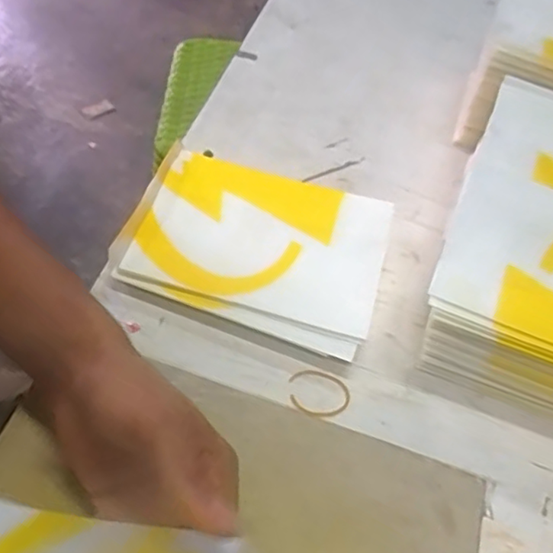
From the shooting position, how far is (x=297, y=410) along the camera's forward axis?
0.381 metres

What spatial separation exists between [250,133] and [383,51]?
200 mm

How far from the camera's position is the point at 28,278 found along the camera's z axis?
32.3 centimetres

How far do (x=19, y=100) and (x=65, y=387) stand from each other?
1480mm

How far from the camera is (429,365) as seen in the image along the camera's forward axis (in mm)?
407

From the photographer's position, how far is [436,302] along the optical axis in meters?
0.358

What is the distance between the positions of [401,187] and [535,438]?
0.226m

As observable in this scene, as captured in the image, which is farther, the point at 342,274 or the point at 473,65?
the point at 473,65

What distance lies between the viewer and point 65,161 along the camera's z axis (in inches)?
57.96

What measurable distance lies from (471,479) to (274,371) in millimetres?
136

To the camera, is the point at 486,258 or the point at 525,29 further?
the point at 525,29

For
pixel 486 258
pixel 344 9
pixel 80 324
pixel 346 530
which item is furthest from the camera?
pixel 344 9

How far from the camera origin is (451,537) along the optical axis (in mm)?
348

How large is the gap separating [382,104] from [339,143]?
0.246 feet

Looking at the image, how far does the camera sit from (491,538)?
1.154ft

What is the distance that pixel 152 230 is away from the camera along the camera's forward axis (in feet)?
1.403

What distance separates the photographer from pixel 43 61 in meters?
1.646

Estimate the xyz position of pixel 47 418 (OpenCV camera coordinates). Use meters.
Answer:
(-0.138, 0.086, 0.347)

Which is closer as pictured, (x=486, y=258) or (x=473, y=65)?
(x=486, y=258)

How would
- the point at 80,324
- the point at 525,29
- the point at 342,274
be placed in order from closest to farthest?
the point at 80,324
the point at 342,274
the point at 525,29

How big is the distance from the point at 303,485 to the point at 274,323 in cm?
10.6

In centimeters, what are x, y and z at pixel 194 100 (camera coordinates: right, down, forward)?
(-12.2, -25.7, 87.7)

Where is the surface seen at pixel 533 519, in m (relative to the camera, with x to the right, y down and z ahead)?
(0.150, 0.144, 0.361)
